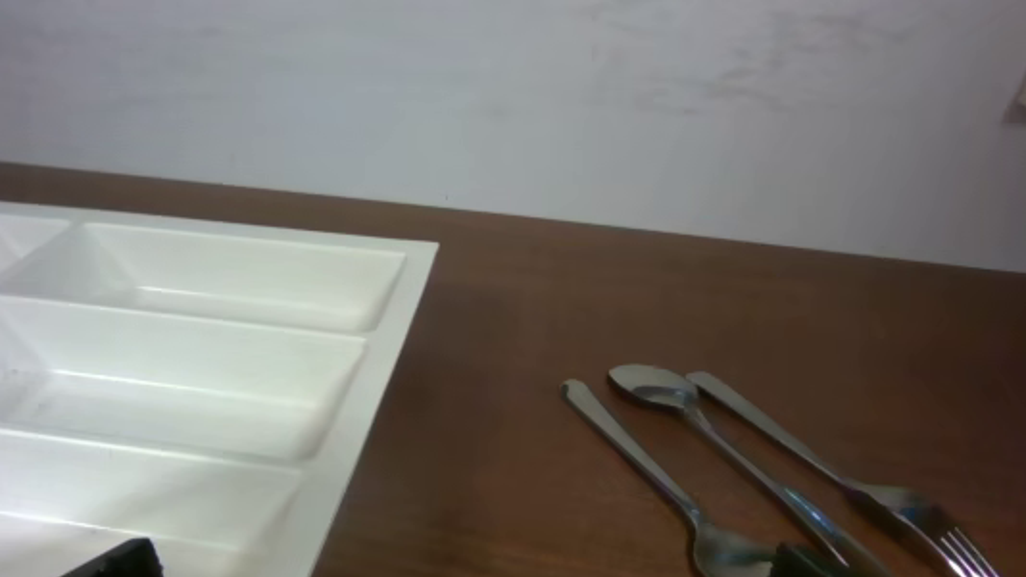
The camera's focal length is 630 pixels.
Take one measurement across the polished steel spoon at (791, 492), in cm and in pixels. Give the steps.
Physical span ~ 16.9 cm
Edges: (631, 366), (883, 565)
Span in pixels = sqrt((883 - 631)**2 + (565 - 366)**2) = 321 px
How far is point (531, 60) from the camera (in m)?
0.538
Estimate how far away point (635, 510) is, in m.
0.316
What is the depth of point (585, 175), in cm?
58.3
